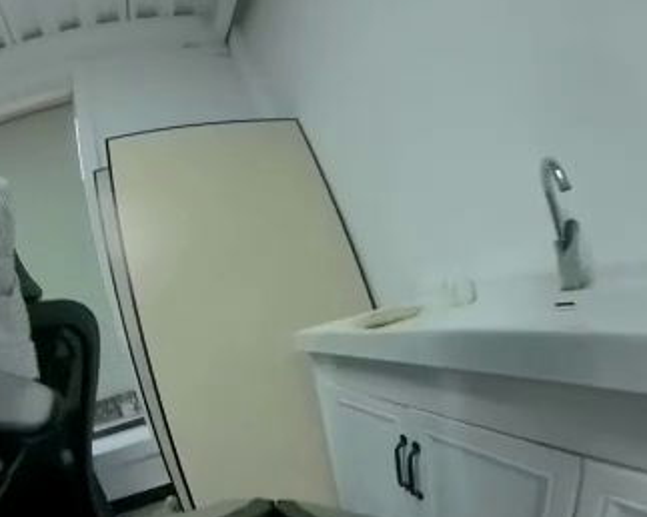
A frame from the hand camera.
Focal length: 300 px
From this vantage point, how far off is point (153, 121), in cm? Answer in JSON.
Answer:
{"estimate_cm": 163.6}
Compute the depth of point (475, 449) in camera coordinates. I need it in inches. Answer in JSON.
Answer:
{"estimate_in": 13.8}
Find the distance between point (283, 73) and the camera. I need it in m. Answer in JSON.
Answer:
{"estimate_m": 1.597}
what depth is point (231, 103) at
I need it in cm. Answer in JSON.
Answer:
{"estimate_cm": 186.5}
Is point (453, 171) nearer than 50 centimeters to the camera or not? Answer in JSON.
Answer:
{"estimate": false}
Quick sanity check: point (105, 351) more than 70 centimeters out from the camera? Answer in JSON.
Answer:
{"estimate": true}
